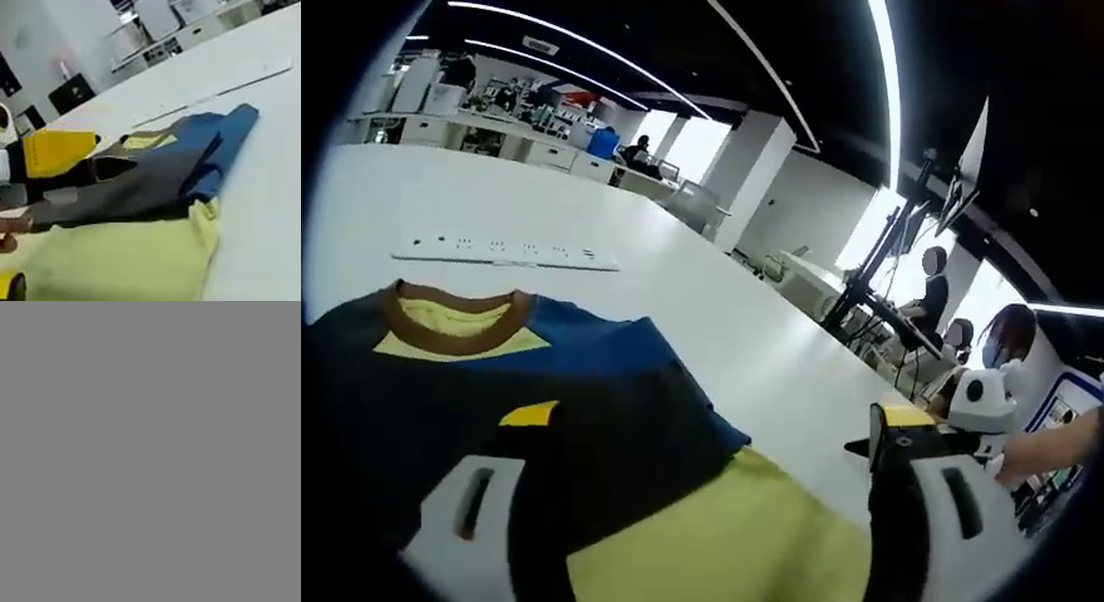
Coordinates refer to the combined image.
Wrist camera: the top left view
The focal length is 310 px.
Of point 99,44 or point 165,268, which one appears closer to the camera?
point 165,268

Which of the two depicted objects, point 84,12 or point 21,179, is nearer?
point 21,179

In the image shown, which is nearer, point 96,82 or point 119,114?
point 119,114

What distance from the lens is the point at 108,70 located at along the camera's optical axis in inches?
118.38

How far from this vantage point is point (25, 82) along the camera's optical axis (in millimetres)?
3225

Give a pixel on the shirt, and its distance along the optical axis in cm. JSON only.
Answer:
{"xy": [119, 274], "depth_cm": 21.0}

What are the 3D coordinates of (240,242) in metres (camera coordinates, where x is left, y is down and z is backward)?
(-0.054, 0.056, -0.176)

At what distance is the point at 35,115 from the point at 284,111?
11.648 ft

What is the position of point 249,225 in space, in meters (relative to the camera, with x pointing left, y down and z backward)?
(-0.062, 0.049, -0.184)

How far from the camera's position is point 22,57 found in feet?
10.03

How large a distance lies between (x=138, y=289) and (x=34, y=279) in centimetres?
13.9

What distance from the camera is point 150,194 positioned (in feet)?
0.90

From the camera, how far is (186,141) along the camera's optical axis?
33.9 cm

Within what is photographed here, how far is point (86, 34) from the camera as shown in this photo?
2.92 metres

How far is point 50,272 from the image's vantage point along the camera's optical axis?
0.26 meters

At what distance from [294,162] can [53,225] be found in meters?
0.28

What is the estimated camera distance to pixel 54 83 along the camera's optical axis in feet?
9.99

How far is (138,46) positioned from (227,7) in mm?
875
